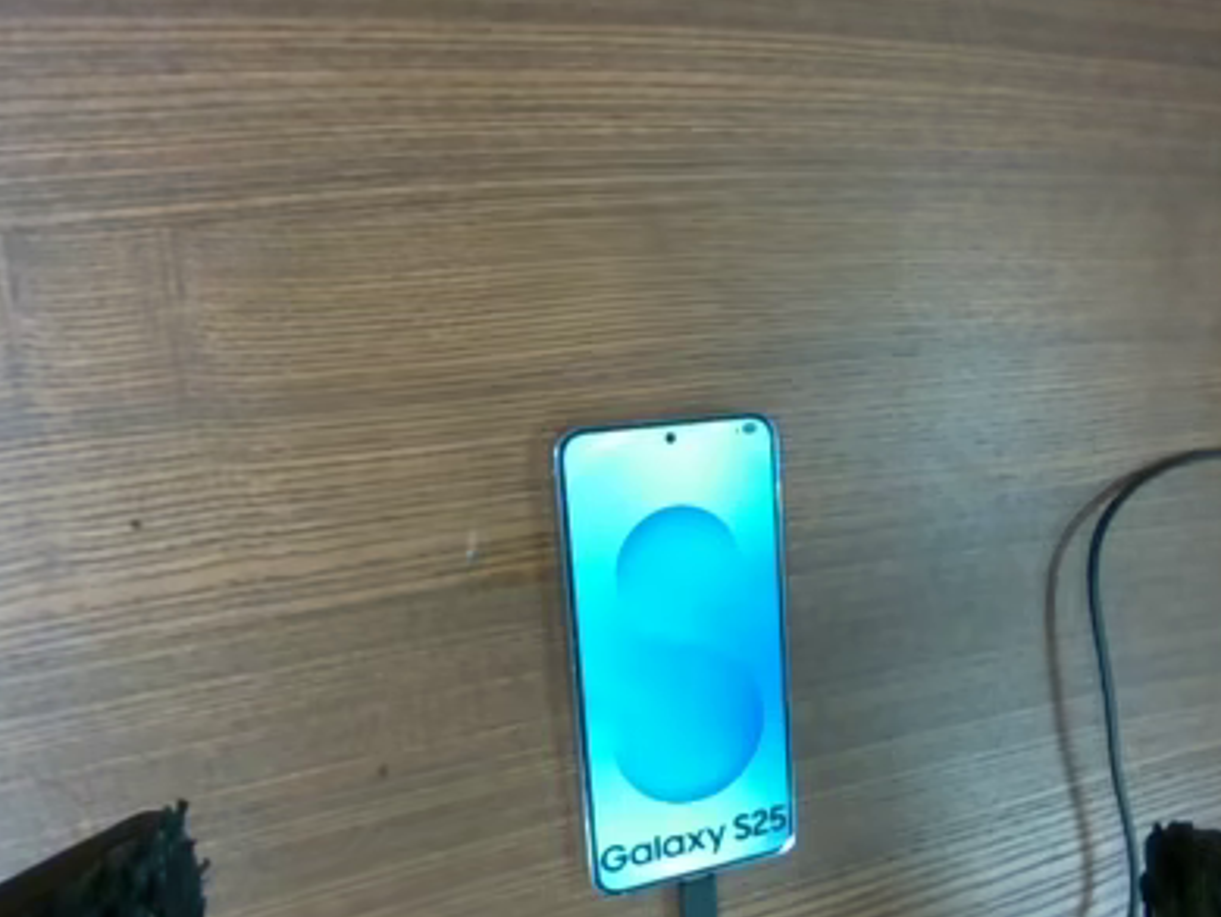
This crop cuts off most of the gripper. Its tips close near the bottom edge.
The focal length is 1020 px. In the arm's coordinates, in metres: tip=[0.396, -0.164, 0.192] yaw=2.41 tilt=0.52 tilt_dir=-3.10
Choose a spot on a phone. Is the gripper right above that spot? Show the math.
Phone: pixel (668, 483)
Where the gripper would land: (408, 565)
Error right in the picture ≈ 0.075 m
Error up in the picture ≈ 0.023 m
Picture right, in the arm's axes = (cos(yaw), sin(yaw)) = (cos(2.41), sin(2.41)) = (-0.744, 0.668)
Picture up, in the arm's axes = (-sin(yaw), cos(yaw)) = (-0.668, -0.744)
Move = error right · picture right + error up · picture up = 0.075 · (-0.744, 0.668) + 0.023 · (-0.668, -0.744) = (-0.071, 0.033) m
New position = tip + move = (0.396, -0.164) + (-0.071, 0.033) = (0.325, -0.131) m
Distance to move = √((-0.071)² + 0.033²) = 0.078 m
Lined up (within 0.02 m)? 0.078 ≥ 0.02, so no
